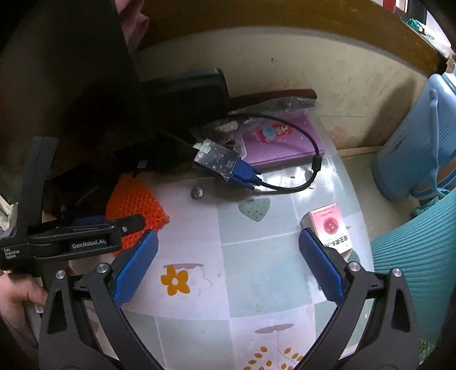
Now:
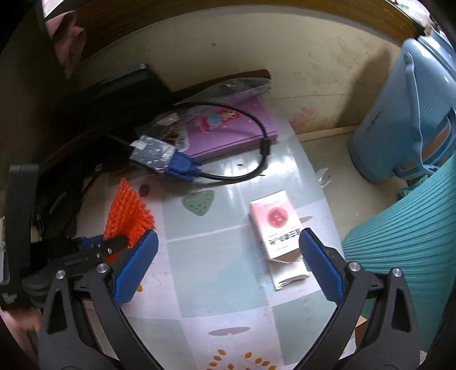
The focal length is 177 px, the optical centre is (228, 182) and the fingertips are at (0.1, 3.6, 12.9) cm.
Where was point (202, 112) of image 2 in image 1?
[261, 124]
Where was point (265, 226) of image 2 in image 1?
[321, 232]
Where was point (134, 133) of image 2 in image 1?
[190, 134]
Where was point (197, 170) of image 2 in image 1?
[258, 178]
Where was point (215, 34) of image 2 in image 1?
[273, 50]
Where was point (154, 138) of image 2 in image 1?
[217, 143]
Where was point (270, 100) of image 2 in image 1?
[315, 118]
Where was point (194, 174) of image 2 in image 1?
[256, 182]
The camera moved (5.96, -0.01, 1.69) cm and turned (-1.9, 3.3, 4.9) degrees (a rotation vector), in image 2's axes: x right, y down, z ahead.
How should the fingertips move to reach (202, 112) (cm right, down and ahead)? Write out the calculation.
Match in image 1: (261, 124)
Lens distortion: small
Without the rotation = (261, 124) rotated by (1.9, -3.3, -4.9) degrees = (246, 116)
Shift in x = 246 − 202 = 44 px
Pixels from centre = 246 − 228 = 18 px
Depth = (focal length × move right − pixels from centre × move ahead) ÷ shift = (177 × 5.96 − 18 × 1.69) ÷ 44 = (1054.92 − 30.42) ÷ 44 = 1024.5 ÷ 44 = 23.3 cm
Right of the camera ≈ -3.6 cm
Down from the camera ≈ -9.9 cm
Offset = (right, down, depth) − fingertips = (-3.6, -9.9, 23.3) − (0.1, 3.6, 12.9) = (-3.7, -13.5, 10.4) cm
Is that point where the fingertips would close? no
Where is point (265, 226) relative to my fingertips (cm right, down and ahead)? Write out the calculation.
Match in image 1: (321, 232)
Lens distortion: too large to triangulate
Depth ≈ 15.2 cm
Right of the camera ≈ 3.3 cm
Down from the camera ≈ 3.9 cm
Offset = (right, down, depth) − fingertips = (3.3, 3.9, 15.2) − (0.1, 3.6, 12.9) = (3.2, 0.3, 2.3) cm
Is that point where the fingertips would close? no
